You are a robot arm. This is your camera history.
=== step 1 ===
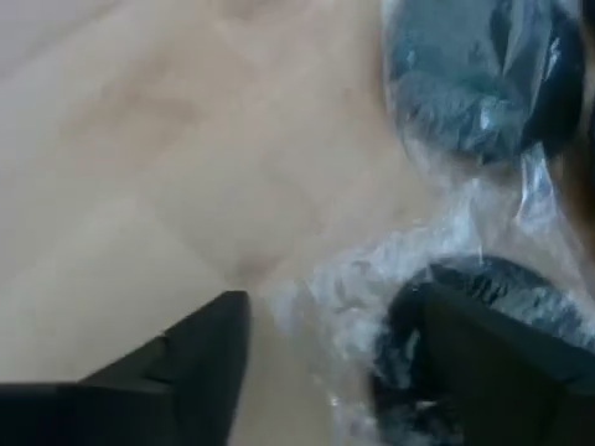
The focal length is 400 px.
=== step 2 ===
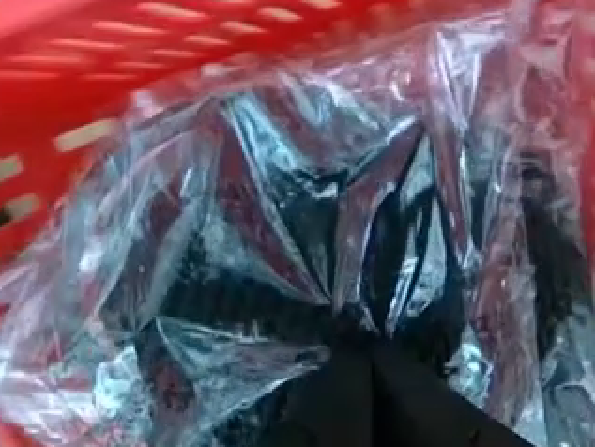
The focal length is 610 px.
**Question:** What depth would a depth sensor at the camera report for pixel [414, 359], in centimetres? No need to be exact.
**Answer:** 10 cm

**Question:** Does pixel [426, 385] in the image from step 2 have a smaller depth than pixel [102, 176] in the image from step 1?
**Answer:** Yes

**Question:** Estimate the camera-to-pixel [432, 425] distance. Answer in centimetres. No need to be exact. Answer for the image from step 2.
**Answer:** 7 cm

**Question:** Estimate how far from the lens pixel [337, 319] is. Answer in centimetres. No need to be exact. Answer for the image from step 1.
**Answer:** 11 cm

